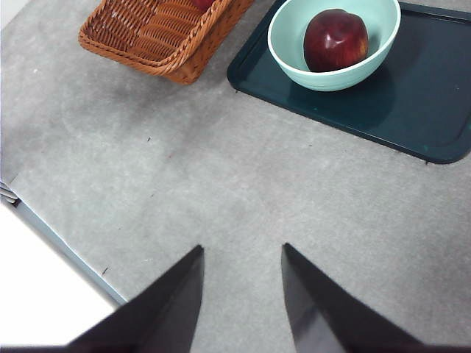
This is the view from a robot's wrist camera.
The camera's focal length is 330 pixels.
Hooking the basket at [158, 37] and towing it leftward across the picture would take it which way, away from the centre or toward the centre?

away from the centre

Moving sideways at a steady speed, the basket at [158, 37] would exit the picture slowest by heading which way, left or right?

right

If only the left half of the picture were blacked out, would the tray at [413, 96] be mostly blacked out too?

no

